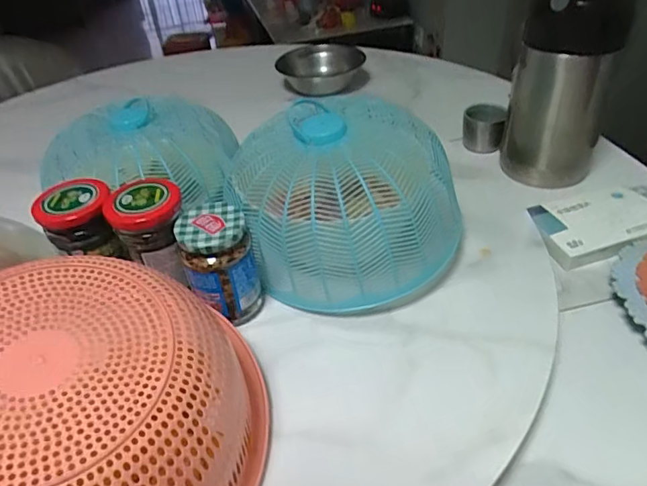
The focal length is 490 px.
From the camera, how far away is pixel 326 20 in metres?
2.195

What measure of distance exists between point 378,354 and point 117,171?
0.437m

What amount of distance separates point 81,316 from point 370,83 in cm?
71.9

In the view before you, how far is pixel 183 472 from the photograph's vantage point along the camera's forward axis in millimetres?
265

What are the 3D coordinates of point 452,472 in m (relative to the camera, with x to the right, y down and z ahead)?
(0.090, 0.159, 0.342)

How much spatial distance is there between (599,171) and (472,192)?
0.668 ft

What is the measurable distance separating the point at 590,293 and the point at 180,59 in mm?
1057

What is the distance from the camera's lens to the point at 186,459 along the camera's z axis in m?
0.267

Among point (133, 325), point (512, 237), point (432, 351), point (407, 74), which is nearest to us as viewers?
point (133, 325)

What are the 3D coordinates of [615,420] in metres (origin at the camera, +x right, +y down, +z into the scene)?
(0.230, 0.140, 0.389)

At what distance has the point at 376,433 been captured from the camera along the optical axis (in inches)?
14.50

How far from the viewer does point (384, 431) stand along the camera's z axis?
369mm

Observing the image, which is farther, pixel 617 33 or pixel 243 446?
pixel 617 33

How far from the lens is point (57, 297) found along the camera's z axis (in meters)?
0.308

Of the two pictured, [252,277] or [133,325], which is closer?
[133,325]

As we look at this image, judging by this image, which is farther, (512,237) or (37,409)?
(512,237)

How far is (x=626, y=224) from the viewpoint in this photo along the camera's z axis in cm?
52.9

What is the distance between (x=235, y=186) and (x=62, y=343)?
21.6 cm

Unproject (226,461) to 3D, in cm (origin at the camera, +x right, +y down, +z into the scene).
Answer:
(-6.0, 13.5, 30.4)

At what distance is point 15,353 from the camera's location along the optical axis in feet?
0.919

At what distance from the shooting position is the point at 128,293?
1.034ft

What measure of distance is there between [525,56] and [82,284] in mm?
528

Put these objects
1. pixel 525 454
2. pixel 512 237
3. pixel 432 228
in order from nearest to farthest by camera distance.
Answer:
pixel 525 454
pixel 432 228
pixel 512 237
